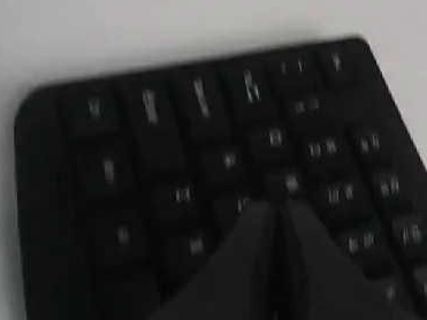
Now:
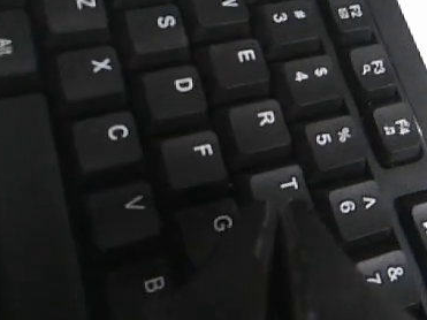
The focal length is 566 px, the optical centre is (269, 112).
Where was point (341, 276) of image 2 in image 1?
on the gripper
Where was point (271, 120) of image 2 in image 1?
hidden
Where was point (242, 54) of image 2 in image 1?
hidden
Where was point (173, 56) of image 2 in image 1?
hidden
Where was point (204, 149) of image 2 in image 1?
hidden
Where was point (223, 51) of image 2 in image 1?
hidden
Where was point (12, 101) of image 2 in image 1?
[132, 286]
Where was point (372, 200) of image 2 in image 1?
out of view
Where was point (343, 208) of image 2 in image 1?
out of view
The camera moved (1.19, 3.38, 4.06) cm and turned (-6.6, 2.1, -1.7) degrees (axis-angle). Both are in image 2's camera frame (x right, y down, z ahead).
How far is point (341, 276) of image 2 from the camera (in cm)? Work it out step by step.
Same point in image 1: it moves with the camera, so can't triangulate
Depth by eye ≈ 8.4 cm
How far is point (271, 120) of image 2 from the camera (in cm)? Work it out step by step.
Same point in image 1: hidden, so can't triangulate
Depth by eye ≈ 14.8 cm
